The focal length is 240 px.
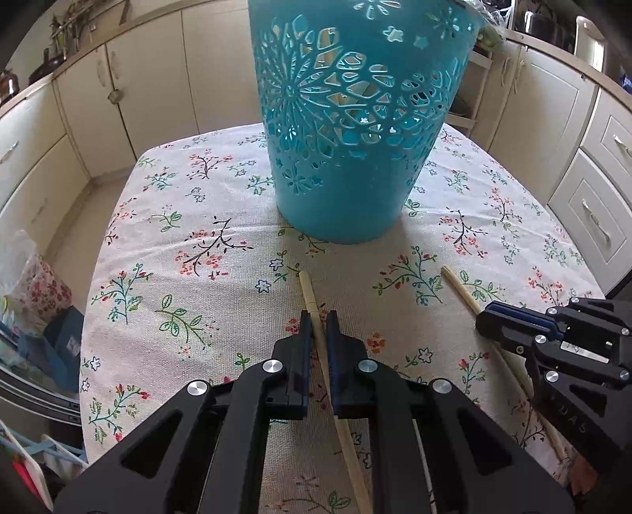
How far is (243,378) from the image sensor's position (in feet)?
0.23

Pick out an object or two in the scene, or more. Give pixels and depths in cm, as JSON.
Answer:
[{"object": "floral tablecloth", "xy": [189, 245], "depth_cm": 15.7}, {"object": "tall turquoise cut-out basket", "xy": [348, 119], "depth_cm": 9.0}]

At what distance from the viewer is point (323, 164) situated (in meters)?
0.12

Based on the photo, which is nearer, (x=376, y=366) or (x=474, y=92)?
(x=376, y=366)

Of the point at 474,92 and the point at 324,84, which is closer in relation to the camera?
the point at 324,84

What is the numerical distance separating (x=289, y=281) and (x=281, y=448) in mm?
95

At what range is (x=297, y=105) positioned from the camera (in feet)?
0.31

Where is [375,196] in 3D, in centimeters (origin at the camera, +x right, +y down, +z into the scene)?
(3.4, -3.4, 13.1)

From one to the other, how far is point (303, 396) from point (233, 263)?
0.340 ft

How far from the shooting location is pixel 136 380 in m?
0.10

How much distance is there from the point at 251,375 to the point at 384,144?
109mm

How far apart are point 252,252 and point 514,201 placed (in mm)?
297

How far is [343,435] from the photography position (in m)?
0.09

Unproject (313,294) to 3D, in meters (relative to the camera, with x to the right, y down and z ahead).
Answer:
(0.000, 0.022, 0.141)

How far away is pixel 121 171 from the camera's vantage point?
0.89 m

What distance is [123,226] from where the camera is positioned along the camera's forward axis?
0.535ft

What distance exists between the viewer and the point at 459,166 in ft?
0.82

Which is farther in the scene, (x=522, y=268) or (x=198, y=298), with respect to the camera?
(x=522, y=268)
